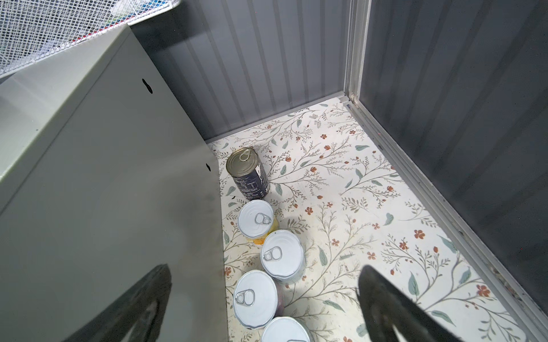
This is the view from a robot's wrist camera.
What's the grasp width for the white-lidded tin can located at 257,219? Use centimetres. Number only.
7.4

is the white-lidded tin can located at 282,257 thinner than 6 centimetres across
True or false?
false

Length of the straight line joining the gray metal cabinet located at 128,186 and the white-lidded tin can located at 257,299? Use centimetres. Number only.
24.1

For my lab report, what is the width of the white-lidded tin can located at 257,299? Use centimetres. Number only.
7.8

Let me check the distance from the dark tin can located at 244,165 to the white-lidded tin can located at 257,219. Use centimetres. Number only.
10.8

